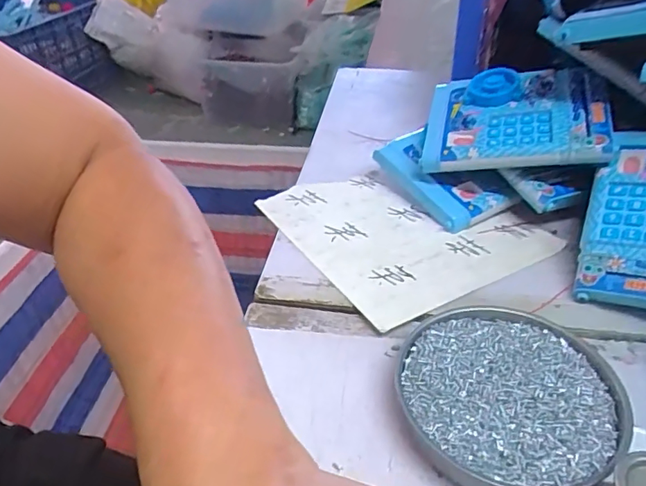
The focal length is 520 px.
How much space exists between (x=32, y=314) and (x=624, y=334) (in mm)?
961

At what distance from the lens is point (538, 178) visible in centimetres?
48.7

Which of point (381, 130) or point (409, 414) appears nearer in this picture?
point (409, 414)

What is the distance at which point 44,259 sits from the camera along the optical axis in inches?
39.52

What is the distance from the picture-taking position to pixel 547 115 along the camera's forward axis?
47.9cm

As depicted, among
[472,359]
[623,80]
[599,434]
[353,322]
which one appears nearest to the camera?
[599,434]

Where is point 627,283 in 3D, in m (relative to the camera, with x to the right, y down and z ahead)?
(0.226, 0.030, 0.386)

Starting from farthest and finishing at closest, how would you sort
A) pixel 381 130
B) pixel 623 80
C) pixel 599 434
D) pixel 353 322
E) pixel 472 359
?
1. pixel 381 130
2. pixel 623 80
3. pixel 353 322
4. pixel 472 359
5. pixel 599 434

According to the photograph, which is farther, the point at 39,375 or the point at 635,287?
the point at 39,375

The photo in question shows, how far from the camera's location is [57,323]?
3.511 ft

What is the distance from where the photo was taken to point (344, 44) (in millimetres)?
2049

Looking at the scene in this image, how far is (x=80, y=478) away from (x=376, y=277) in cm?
26.5

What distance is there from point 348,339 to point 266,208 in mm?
183

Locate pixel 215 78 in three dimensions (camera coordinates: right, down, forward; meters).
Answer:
(-0.471, -0.716, 2.270)

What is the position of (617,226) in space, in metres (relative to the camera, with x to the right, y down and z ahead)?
(0.236, -0.013, 0.415)

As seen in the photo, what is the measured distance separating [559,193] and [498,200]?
0.178 ft

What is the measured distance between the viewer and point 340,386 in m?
0.374

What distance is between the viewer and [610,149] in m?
0.435

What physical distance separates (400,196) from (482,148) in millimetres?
100

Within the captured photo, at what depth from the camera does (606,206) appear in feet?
1.400

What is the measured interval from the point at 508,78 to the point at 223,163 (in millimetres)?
837

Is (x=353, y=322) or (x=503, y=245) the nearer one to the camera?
(x=353, y=322)

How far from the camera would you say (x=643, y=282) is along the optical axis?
38.2 centimetres
